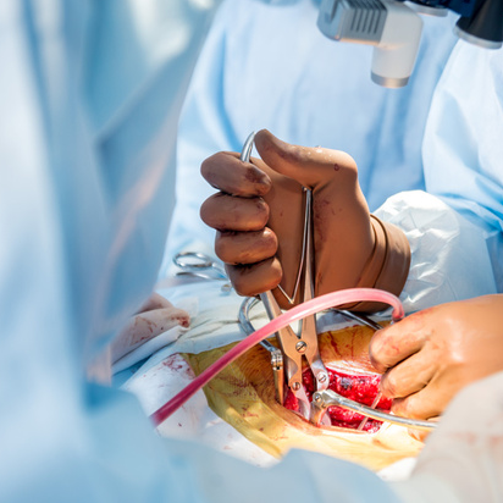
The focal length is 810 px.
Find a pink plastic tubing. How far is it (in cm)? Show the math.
Pixel: (275, 327)
Opposite edges: (150, 418), (385, 291)
Span in pixels = √((385 - 150)² + (418 - 291)²) = 267 px
Physical span ≈ 15.7 cm
Depth = focal length × physical span / span in pixels = 810 × 15.7 / 267 = 47.6 cm
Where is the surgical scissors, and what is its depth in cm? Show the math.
Pixel: (304, 327)
Opposite edges: (253, 132), (307, 418)
Span in pixels = √((307 - 253)² + (418 - 132)²) = 291 px
Physical span ≈ 19.5 cm
Depth = focal length × physical span / span in pixels = 810 × 19.5 / 291 = 54.3 cm
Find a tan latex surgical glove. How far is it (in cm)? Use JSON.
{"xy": [488, 343], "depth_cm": 50.6}
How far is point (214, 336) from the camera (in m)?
0.564
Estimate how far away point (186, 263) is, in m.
0.727
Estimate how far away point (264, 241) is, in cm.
54.9
